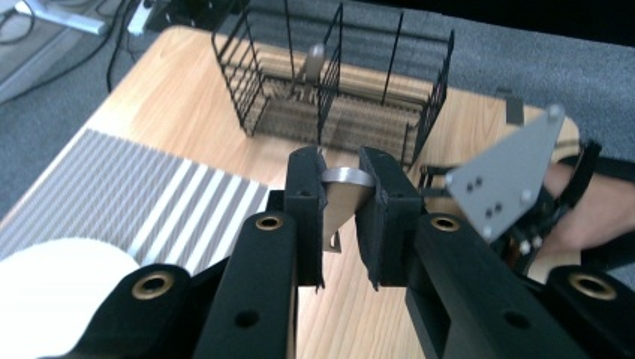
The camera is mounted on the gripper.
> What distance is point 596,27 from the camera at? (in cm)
It's 116.7 cm away.
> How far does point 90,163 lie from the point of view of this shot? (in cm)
I'd estimate 39.8 cm.
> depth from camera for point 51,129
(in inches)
I'd say 48.8 in.
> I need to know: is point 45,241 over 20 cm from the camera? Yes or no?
yes
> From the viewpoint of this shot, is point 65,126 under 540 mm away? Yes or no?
no
